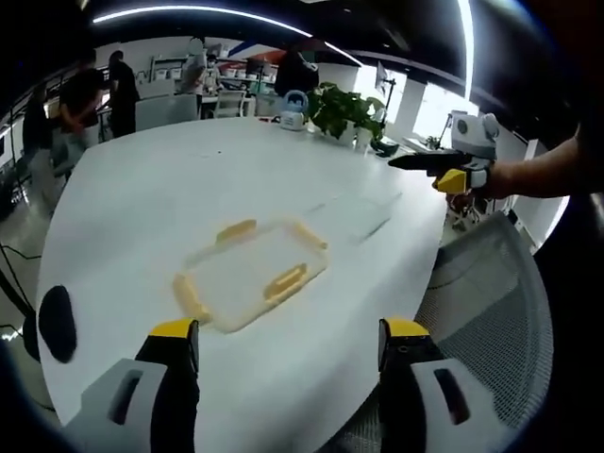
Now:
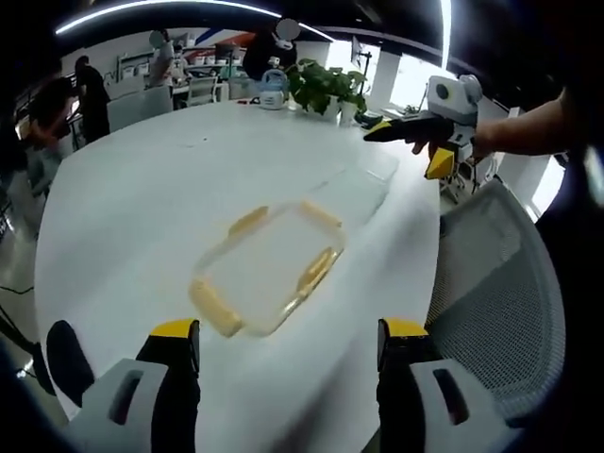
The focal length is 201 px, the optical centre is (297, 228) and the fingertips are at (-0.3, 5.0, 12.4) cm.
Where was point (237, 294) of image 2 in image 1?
[213, 292]
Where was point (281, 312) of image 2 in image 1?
[249, 315]
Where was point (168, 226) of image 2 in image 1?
[168, 225]
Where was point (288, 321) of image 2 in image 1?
[254, 323]
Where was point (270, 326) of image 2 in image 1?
[237, 324]
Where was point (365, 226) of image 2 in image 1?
[351, 250]
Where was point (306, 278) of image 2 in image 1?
[273, 289]
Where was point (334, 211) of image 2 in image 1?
[322, 234]
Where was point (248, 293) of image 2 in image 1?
[223, 294]
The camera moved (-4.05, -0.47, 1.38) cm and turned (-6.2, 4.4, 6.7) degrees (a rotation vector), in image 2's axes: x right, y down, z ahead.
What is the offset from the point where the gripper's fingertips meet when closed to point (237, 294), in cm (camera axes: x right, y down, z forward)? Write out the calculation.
Same point in image 1: (213, 292)
Lens distortion: too large to triangulate
Depth by eye ≈ 18.5 cm
Right of the camera ≈ -6.0 cm
Down from the camera ≈ 6.6 cm
From the fingertips = (right, down, depth) − fingertips = (-6.0, 6.6, 18.5) − (-0.3, 5.0, 12.4) = (-5.7, 1.6, 6.1) cm
Is that point where the fingertips would close? no
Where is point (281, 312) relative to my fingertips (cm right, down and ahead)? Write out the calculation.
Same point in image 1: (249, 315)
Lens distortion: too large to triangulate
Depth by eye ≈ 17.9 cm
Right of the camera ≈ -1.5 cm
Down from the camera ≈ 8.1 cm
From the fingertips = (right, down, depth) − fingertips = (-1.5, 8.1, 17.9) − (-0.3, 5.0, 12.4) = (-1.2, 3.1, 5.5) cm
Is that point where the fingertips would close? no
